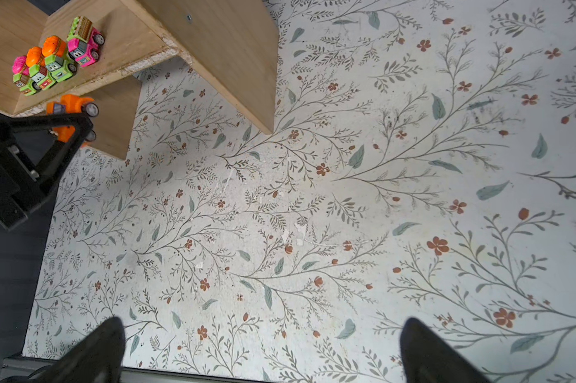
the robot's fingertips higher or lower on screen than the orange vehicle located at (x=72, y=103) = lower
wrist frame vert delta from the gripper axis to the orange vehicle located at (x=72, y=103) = 2.7 cm up
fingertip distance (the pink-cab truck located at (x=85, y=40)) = 40.2 cm
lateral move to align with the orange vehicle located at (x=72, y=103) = 16.9 cm to the left
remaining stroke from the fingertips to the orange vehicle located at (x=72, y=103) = 19.1 cm
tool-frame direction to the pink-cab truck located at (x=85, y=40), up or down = up
